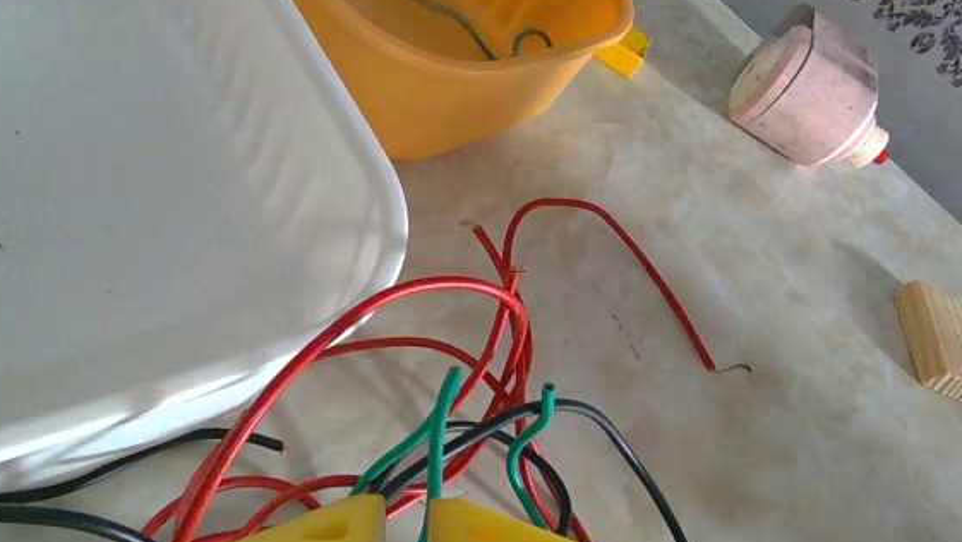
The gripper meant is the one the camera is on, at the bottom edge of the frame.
Q: Relative distance to fingertips: is the wooden block or the white plastic tray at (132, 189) closer?
A: white plastic tray
